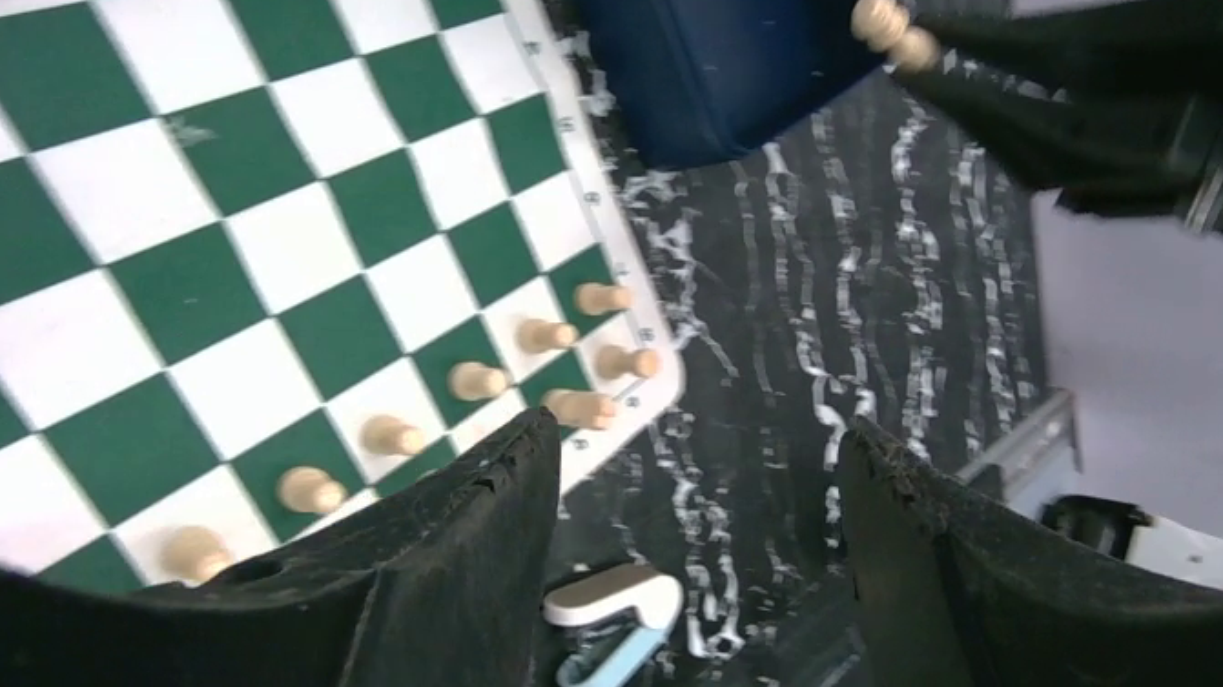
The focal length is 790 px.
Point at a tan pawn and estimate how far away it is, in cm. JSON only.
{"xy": [310, 491], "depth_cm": 27.6}
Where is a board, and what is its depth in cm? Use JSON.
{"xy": [285, 195], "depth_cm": 28.0}
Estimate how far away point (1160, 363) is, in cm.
76.4
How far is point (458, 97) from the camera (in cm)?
32.9
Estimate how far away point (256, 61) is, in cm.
27.3
